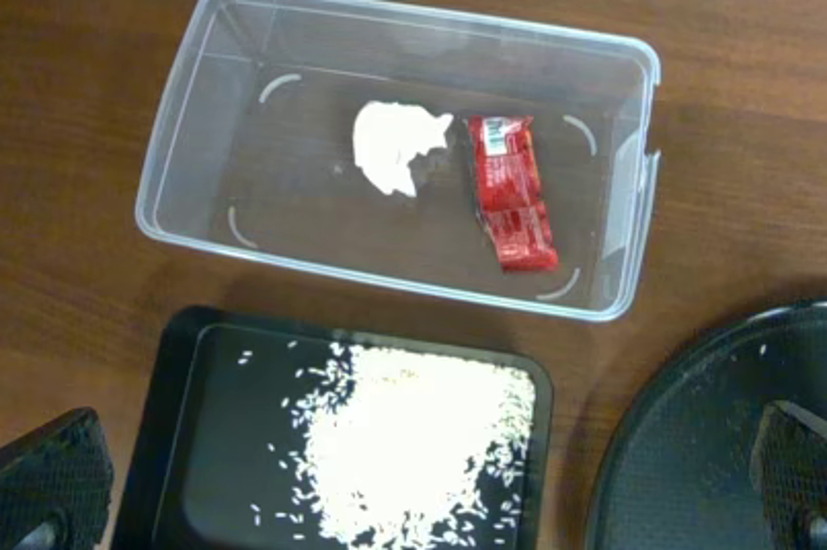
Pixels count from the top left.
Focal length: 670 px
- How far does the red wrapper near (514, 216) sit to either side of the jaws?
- Maybe 5.6 cm to the right.
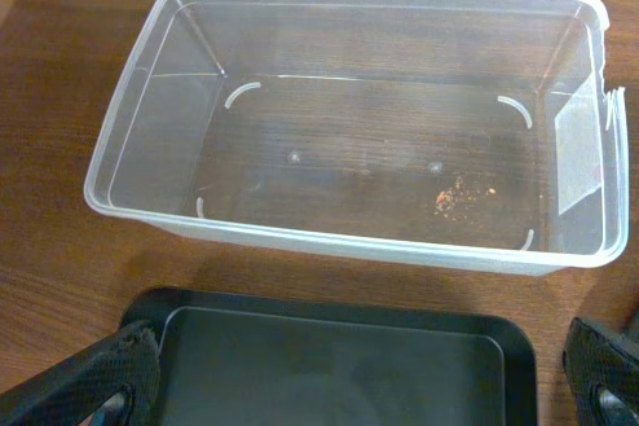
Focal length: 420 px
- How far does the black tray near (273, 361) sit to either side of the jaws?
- Maybe 6.5 cm to the left.
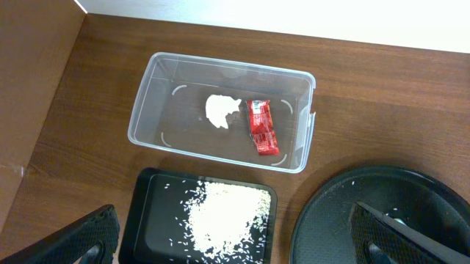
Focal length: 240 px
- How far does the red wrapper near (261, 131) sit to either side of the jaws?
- Maybe 5.3 cm to the right.
